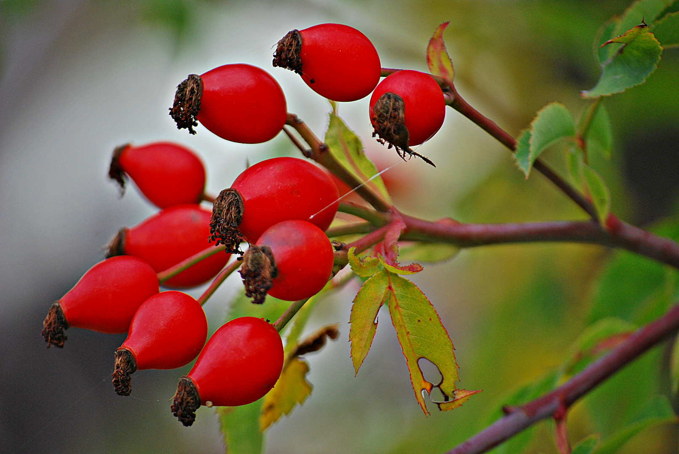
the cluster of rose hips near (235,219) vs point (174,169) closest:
The cluster of rose hips near (235,219).
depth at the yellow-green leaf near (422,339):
129 millimetres.
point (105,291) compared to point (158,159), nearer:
Point (105,291).
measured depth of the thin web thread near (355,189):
142 millimetres.
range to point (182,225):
152 millimetres.
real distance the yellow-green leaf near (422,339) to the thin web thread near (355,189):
31 millimetres.
